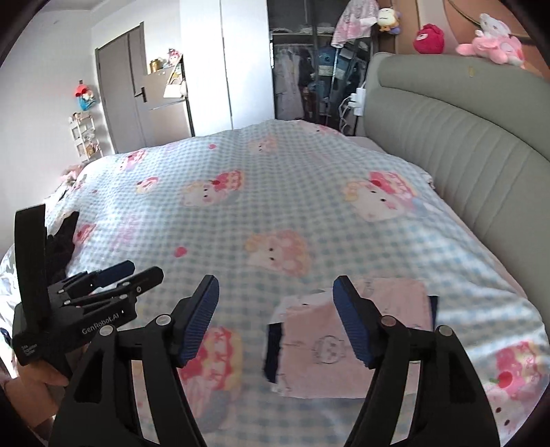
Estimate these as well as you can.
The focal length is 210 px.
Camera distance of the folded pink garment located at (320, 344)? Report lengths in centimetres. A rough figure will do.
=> The depth is 23 centimetres.
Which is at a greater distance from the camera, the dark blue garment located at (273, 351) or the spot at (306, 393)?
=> That's the dark blue garment located at (273, 351).
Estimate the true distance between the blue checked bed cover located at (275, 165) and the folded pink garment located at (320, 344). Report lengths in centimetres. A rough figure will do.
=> About 66 centimetres.
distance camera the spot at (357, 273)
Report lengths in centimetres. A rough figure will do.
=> Roughly 37 centimetres from the viewpoint.
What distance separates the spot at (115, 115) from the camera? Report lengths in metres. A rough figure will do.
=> The spot at (115, 115) sits about 2.06 metres away.
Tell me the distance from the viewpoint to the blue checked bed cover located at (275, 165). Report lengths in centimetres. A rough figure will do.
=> I'd estimate 77 centimetres.
